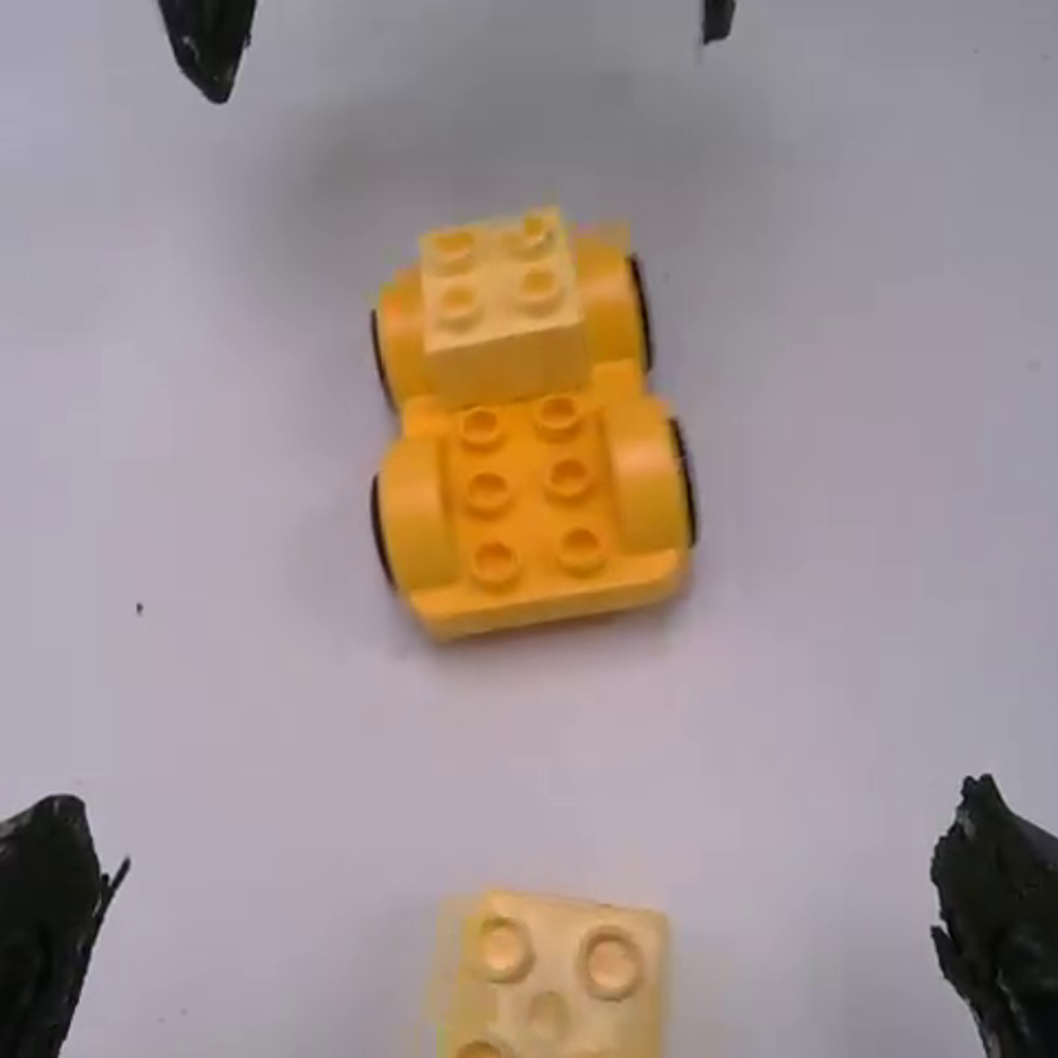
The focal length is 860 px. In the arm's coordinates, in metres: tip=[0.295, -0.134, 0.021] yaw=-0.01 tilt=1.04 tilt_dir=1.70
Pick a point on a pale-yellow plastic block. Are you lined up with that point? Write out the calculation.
Pale-yellow plastic block: pixel (558, 973)
Going straight down, the gripper lands at: (571, 907)
Error right in the picture: about -0.002 m
Error up in the picture: about -0.008 m
Picture right, in the arm's axes = (cos(yaw), sin(yaw)) = (cos(-0.01), sin(-0.01)) = (1.000, -0.010)
Picture up, in the arm's axes = (-sin(yaw), cos(yaw)) = (0.010, 1.000)
Move = error right * picture right + error up * picture up = -0.002 * (1.000, -0.010) + (-0.008) * (0.010, 1.000) = (-0.002, -0.008) m
New position = tip + move = (0.295, -0.134) + (-0.002, -0.008) = (0.293, -0.142) m
Length of the move = sqrt((-0.002)^2 + (-0.008)^2) = 0.008 m
Lined up (within 0.02 m)? 0.008 < 0.02, so yes
